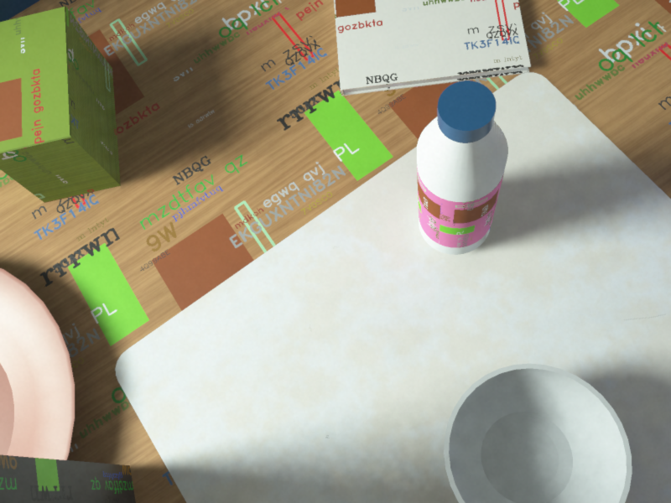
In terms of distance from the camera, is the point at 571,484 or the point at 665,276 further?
the point at 665,276

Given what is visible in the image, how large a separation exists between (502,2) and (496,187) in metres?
0.224

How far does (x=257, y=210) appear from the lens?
520mm

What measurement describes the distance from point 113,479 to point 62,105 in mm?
261

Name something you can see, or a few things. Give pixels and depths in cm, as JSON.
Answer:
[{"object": "bottle", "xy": [460, 169], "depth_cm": 37.2}, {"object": "box", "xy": [56, 107], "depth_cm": 47.6}]

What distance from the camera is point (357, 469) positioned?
446mm

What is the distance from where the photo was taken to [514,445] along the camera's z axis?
43.4 centimetres

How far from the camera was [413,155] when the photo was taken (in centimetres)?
51.8

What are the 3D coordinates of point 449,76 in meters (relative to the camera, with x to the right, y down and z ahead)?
(0.091, -0.138, 0.528)

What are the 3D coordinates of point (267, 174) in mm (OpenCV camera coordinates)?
(-53, -61, 529)

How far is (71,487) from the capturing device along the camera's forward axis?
1.247ft

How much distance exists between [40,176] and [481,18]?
369 millimetres

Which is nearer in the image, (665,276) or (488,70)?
(665,276)

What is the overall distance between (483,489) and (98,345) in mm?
292

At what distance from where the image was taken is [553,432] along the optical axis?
0.434 metres

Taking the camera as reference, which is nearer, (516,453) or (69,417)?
(516,453)

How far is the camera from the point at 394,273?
0.488 meters

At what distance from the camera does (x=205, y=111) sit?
0.556 meters
